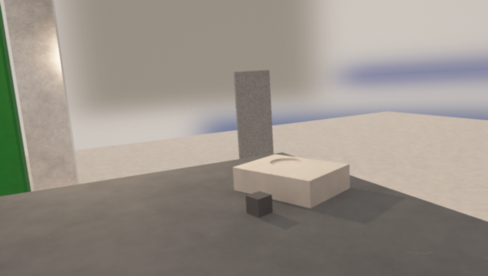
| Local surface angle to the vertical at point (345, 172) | 0 degrees |
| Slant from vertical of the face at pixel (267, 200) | 0 degrees |
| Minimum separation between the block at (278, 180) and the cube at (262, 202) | 1.3 inches |
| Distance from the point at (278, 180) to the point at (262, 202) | 2.2 inches |
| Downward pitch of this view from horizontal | 10 degrees |
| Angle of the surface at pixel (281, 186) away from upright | 0 degrees |
